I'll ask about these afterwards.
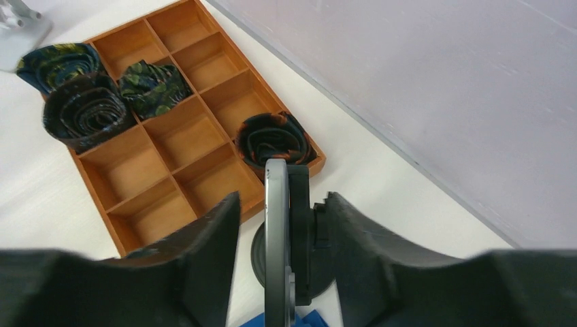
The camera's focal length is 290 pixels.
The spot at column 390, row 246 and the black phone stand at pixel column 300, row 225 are 0.07 meters apart.
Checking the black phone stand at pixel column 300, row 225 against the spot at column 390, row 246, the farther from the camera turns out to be the black phone stand at pixel column 300, row 225.
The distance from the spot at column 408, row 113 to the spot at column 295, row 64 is 0.20 meters.
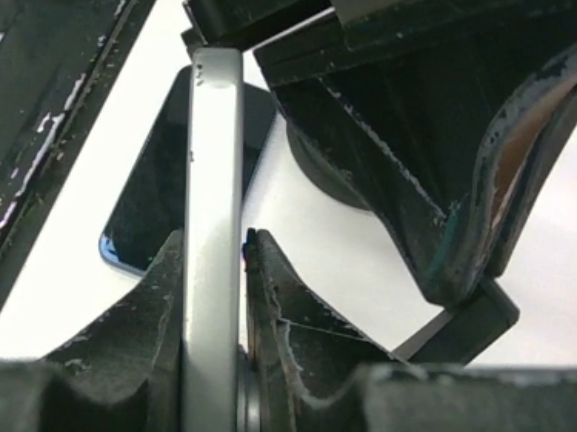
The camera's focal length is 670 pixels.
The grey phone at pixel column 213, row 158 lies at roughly 0.09 meters from the camera.
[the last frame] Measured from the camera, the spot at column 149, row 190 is 0.39 meters away.
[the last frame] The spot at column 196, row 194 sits 0.09 meters from the camera.
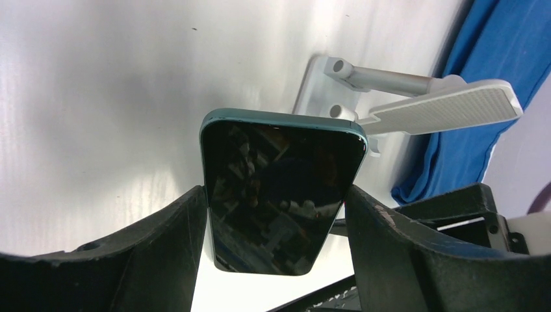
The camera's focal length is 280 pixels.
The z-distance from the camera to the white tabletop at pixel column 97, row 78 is 0.13 meters.
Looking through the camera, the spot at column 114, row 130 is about 0.14 meters away.
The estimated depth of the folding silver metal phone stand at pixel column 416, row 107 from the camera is 0.15 meters.
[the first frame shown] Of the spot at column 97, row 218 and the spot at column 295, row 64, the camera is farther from the spot at column 295, row 64.
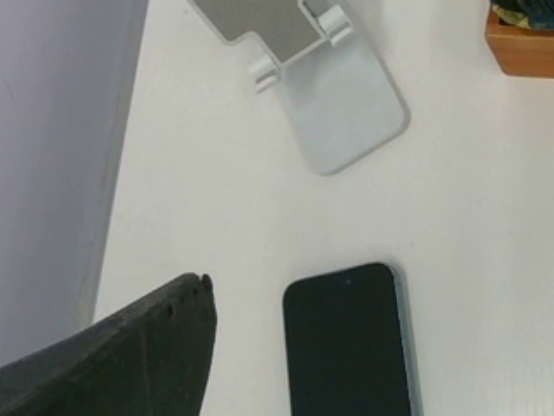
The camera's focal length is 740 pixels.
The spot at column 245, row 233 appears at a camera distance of 0.47 meters.
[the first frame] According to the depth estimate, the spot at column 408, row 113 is 0.39 meters from the camera.
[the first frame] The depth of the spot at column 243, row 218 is 0.37 meters.
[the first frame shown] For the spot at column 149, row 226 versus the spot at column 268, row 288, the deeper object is the spot at column 149, row 226.
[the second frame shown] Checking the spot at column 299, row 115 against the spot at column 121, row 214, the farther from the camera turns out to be the spot at column 121, row 214.
